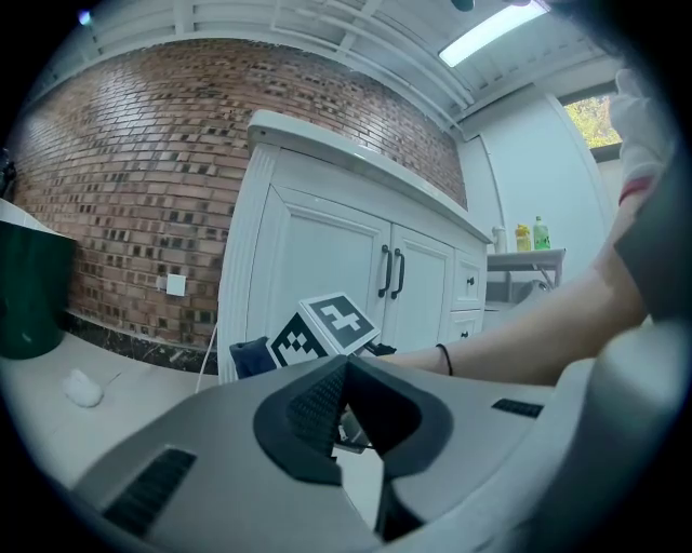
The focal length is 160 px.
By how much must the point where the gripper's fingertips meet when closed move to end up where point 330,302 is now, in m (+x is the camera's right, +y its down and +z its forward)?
(-0.022, -0.023, 0.049)

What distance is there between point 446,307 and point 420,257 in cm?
22.9

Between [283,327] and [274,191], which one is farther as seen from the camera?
[274,191]

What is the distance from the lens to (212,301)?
1.995 feet

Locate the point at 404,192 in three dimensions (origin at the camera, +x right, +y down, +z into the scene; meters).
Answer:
(0.171, -0.228, 0.421)

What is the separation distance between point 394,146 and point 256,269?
1.550 metres

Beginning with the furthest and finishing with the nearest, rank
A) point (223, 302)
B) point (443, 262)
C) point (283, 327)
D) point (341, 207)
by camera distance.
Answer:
point (443, 262), point (341, 207), point (223, 302), point (283, 327)

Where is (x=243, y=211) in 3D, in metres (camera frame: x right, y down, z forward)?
(-0.183, -0.112, 0.259)

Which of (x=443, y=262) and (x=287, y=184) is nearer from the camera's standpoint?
(x=287, y=184)

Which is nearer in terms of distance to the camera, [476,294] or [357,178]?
[357,178]

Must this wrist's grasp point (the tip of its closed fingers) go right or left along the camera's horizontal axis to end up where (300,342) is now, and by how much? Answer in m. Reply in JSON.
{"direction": "left", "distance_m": 0.047}

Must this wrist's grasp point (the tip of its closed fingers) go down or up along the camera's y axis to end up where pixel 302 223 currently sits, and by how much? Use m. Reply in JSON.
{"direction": "up", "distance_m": 0.151}

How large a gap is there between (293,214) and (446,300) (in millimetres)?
554

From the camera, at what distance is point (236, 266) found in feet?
0.843

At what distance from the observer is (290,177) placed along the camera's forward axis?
0.292m

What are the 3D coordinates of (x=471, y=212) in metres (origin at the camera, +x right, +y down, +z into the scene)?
(1.588, -0.757, 1.667)

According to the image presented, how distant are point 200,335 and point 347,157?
0.887 metres

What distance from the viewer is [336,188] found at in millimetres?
336

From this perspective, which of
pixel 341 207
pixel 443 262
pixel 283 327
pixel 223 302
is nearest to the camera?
pixel 283 327

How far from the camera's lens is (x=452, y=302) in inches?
21.51

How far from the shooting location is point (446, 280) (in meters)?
0.521

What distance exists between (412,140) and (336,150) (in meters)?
1.645

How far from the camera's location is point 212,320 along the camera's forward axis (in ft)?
1.971

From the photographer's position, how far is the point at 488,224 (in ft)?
4.936

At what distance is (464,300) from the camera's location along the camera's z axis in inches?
23.62

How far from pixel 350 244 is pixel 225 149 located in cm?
94.0

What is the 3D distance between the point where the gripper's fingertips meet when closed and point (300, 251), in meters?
0.238
